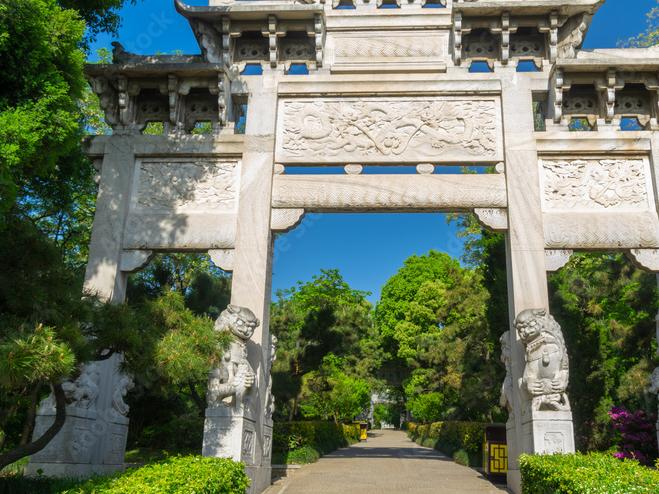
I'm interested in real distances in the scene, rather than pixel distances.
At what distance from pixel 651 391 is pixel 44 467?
8.27 metres

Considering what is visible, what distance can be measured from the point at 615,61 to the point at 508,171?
7.63ft

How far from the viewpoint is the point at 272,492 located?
8374mm

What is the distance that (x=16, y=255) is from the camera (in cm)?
512

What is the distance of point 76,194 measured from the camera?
1192 cm

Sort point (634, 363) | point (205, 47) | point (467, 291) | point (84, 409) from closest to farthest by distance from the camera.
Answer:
1. point (84, 409)
2. point (205, 47)
3. point (634, 363)
4. point (467, 291)

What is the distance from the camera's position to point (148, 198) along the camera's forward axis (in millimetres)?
9200

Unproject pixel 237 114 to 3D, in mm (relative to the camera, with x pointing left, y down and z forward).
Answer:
(1542, -2252, 9997)

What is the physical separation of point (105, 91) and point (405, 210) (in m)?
5.11

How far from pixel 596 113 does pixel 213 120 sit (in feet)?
20.4

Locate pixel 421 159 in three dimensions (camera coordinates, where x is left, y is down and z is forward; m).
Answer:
(-1.42, -1.34, 8.80)

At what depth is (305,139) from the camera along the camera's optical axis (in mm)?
9162

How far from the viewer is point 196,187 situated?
917cm

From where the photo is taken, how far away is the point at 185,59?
990cm

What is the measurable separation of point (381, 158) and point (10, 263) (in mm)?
5329

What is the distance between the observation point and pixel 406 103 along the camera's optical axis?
913 centimetres

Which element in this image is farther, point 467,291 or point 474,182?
point 467,291

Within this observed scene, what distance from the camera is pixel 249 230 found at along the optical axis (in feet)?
28.5

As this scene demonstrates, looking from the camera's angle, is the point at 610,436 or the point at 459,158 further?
the point at 610,436

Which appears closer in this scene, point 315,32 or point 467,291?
point 315,32

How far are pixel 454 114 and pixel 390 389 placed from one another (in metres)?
31.1

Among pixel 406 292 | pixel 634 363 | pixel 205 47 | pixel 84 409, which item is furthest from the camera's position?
pixel 406 292

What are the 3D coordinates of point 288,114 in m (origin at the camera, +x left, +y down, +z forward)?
(0.64, -2.12, 9.33)
